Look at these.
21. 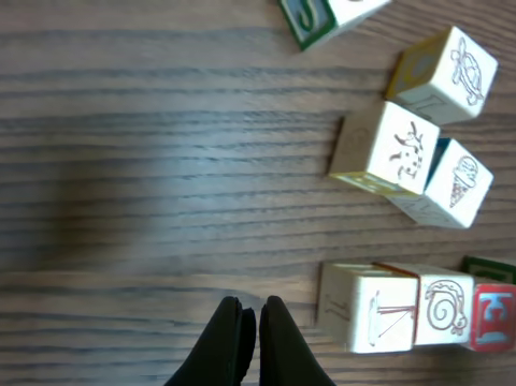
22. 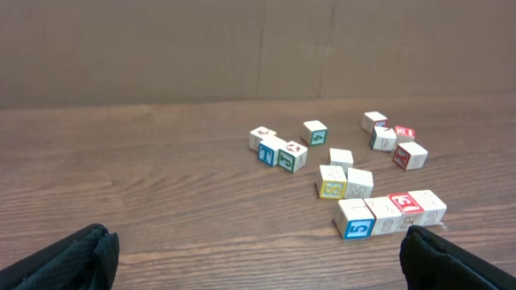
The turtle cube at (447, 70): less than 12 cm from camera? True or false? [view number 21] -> false
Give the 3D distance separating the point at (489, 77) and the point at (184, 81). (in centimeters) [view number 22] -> Just about 75 cm.
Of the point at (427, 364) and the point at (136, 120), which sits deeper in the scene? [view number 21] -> The point at (427, 364).
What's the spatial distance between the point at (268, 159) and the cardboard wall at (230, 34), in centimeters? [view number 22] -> About 28 cm, straight-line.
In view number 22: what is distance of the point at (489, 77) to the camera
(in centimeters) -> Maybe 74 cm.
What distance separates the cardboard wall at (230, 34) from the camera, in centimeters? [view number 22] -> Maybe 56 cm.
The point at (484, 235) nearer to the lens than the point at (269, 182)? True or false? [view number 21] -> false
